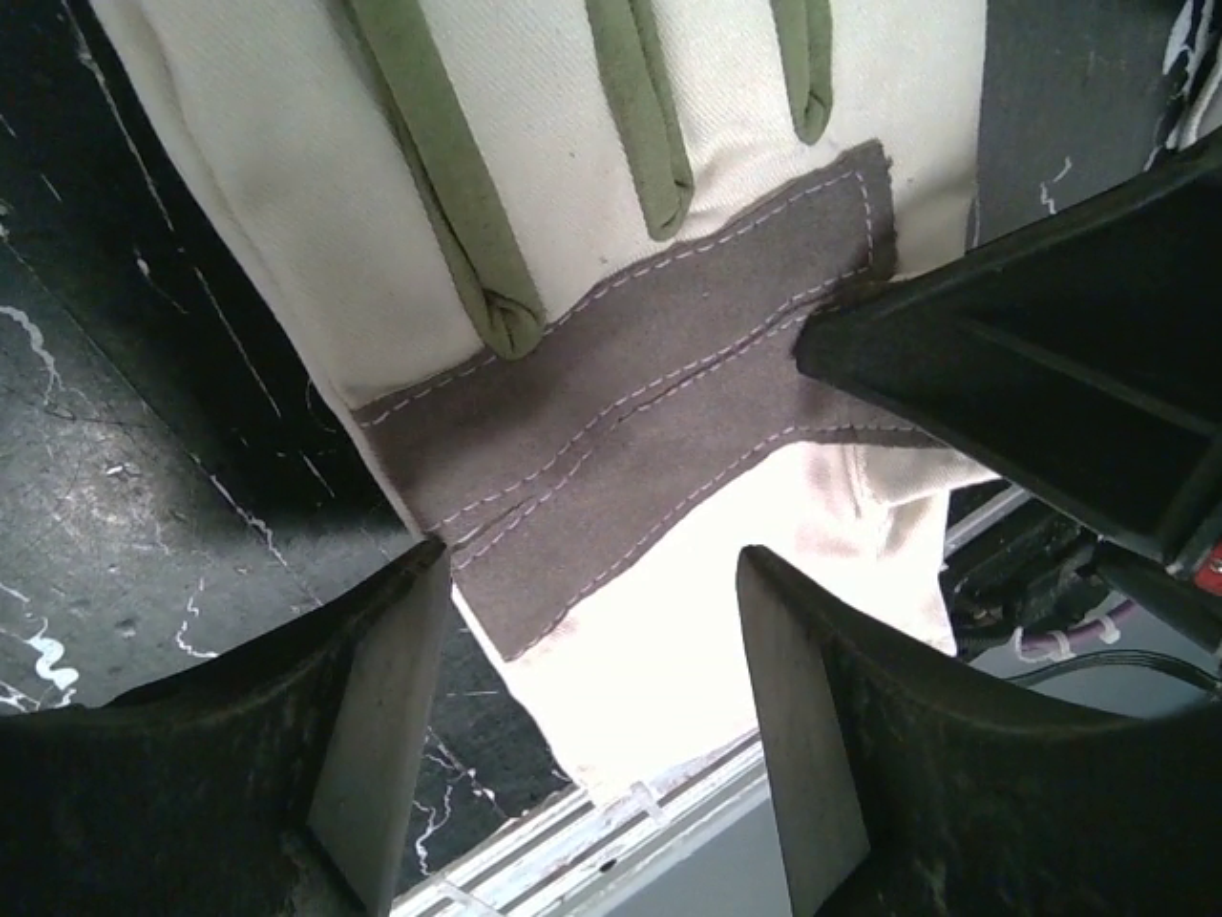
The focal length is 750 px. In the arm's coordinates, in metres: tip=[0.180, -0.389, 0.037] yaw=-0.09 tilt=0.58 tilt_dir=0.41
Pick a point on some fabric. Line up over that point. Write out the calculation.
Fabric: pixel (634, 77)
Going straight down, the gripper lands at: (557, 517)
Offset right in the image: about 0.012 m
Offset up in the image: about 0.084 m
Image right, in the arm's axes = (cos(yaw), sin(yaw)) = (cos(-0.09), sin(-0.09)) = (0.996, -0.090)
Image up, in the arm's axes = (-sin(yaw), cos(yaw)) = (0.090, 0.996)
Move = offset right * image right + offset up * image up = 0.012 * (0.996, -0.090) + 0.084 * (0.090, 0.996) = (0.020, 0.083) m
New position = tip + move = (0.180, -0.389) + (0.020, 0.083) = (0.200, -0.306) m
Distance to move = sqrt(0.020^2 + 0.083^2) = 0.085 m
Lined up before moving (within 0.02 m)? 0.085 >= 0.02, so no
